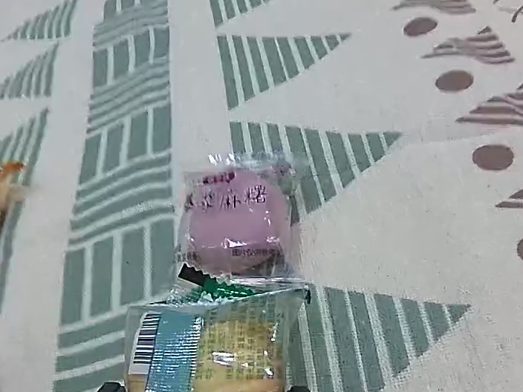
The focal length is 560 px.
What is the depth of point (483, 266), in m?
0.176
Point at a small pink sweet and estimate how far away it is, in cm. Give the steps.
Location: (237, 214)
Edges: (185, 221), (288, 221)
Size in the image = 288 - 185 = 103 px
Physical size ≈ 3.8 cm
Depth = focal length × physical size / size in the image = 560 × 3.8 / 103 = 20.7 cm
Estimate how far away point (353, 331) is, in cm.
18.0
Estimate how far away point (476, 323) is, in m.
0.165
